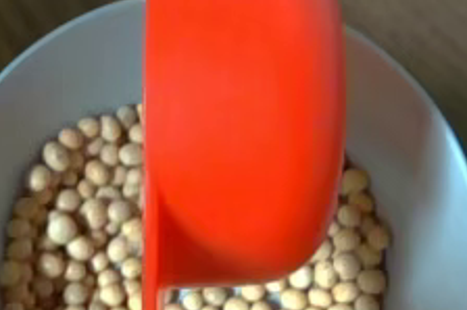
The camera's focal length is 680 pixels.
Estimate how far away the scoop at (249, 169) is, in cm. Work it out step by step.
True span ≈ 2.8 cm
Endpoints: (144, 169), (338, 170)
Apparent span = √((338 - 144)² + (170 - 169)²) = 194 px
Depth = focal length · true span / apparent span = 680 · 2.8 / 194 = 9.8 cm
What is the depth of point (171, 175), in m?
0.09
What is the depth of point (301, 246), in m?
0.10
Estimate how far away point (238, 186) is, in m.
0.10
